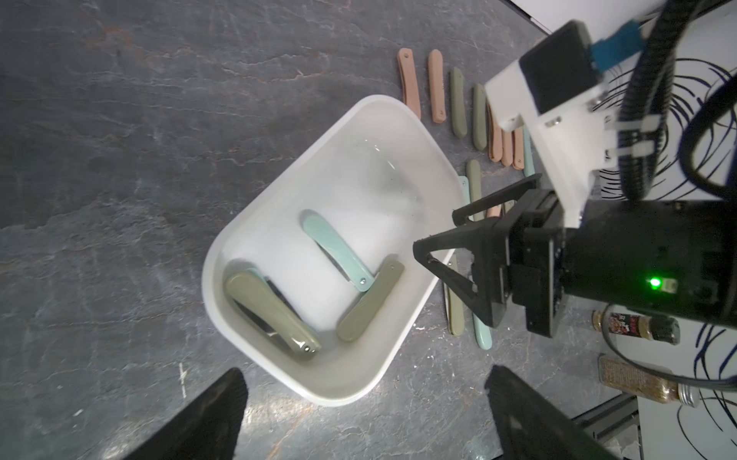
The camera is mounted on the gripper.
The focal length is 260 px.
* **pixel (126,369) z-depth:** 0.19 m
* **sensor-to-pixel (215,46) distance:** 0.24 m
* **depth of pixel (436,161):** 0.28 m
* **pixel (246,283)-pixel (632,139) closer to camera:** pixel (632,139)
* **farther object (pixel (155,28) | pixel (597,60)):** pixel (155,28)
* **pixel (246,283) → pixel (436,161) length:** 0.21 m
